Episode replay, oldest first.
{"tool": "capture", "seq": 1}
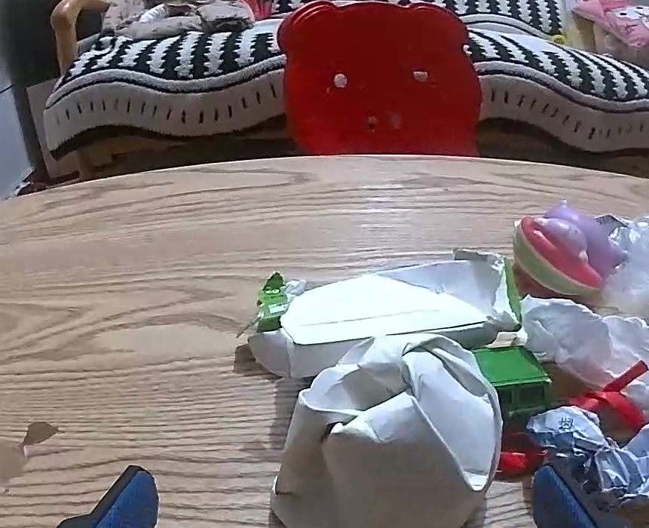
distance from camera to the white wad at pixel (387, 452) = 0.12m
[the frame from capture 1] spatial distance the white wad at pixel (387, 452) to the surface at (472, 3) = 1.43m
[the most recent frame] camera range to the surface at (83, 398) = 0.20m
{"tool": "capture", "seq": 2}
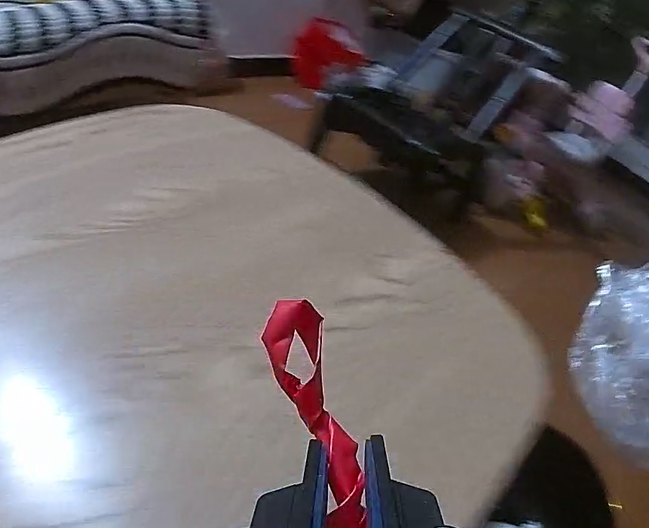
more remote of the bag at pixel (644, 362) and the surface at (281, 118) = the surface at (281, 118)
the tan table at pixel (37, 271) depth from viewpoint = 0.26m
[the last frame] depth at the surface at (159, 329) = 0.25m
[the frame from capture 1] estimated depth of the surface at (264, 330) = 0.19m
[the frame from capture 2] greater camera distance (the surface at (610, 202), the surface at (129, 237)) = the surface at (610, 202)
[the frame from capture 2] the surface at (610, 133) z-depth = 1.51m
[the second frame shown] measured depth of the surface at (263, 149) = 0.46m
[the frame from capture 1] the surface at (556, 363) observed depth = 0.18m
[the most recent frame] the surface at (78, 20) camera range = 0.79m
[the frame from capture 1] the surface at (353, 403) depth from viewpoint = 0.13m
